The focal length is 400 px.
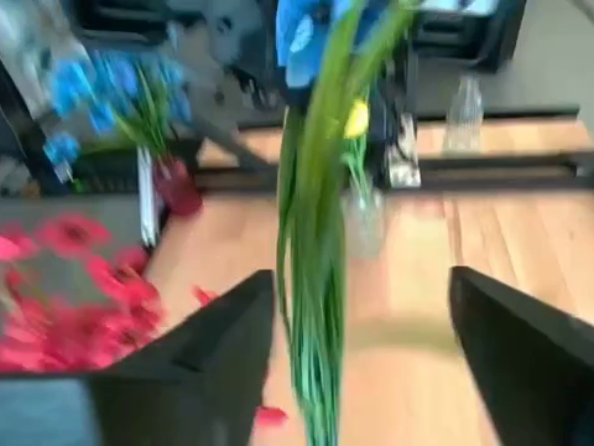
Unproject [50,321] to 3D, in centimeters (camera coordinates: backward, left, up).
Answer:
(-20.4, 12.2, -4.9)

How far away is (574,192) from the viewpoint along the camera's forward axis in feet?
2.055

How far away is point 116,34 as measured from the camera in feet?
0.567

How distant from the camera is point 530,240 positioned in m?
0.577

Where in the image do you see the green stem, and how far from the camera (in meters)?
(326, 248), 0.133 meters

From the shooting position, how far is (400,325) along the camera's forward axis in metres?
0.521

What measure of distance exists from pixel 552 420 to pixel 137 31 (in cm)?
19.9

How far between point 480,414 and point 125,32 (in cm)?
47.6

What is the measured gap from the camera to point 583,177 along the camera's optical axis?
619 mm

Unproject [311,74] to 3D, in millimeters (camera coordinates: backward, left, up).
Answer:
(-138, -5, 51)

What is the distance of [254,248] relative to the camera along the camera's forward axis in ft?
2.153

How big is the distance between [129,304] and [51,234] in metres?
0.074

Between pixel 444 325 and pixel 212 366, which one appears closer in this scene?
pixel 212 366

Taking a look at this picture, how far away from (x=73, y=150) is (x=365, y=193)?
0.611 metres

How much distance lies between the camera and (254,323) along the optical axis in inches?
3.92

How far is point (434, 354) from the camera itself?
1.594ft

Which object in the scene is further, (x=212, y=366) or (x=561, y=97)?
(x=561, y=97)

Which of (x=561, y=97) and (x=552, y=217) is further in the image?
(x=561, y=97)
